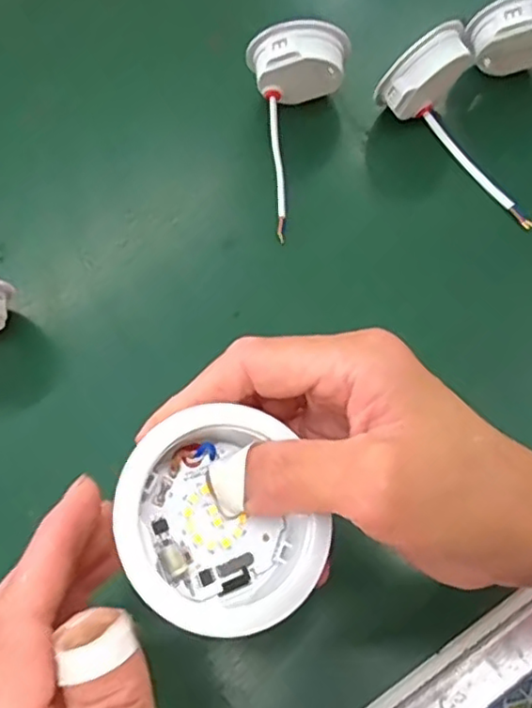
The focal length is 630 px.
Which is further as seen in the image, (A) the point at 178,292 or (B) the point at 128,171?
(B) the point at 128,171

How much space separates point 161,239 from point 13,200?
123 mm

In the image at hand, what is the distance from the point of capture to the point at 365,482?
18.8 centimetres

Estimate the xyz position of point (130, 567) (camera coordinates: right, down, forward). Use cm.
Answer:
(-4.1, 6.4, 19.1)

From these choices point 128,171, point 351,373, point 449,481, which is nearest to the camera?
point 449,481

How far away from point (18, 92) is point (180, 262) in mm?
254

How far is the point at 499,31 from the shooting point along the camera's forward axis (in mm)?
448

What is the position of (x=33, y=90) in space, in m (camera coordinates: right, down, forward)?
(-0.196, -0.222, 0.542)

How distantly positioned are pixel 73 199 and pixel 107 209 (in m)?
0.03

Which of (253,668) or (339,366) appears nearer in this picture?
(339,366)

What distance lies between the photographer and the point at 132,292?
41.0cm

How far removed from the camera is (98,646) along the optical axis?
7.23 inches

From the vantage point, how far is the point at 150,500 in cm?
21.7

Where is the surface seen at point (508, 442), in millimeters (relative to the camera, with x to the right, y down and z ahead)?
(79, 29, 207)

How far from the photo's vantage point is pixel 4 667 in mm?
179

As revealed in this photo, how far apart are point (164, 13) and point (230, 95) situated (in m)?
0.13

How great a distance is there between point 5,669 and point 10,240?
32.1 cm

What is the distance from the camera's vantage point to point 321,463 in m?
0.20

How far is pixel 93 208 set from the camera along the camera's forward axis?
0.45 meters

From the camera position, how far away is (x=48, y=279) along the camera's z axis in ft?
1.37

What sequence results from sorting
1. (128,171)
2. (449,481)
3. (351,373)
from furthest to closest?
(128,171)
(351,373)
(449,481)

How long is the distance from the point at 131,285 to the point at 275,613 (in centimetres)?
26.0

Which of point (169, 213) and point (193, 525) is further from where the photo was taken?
point (169, 213)
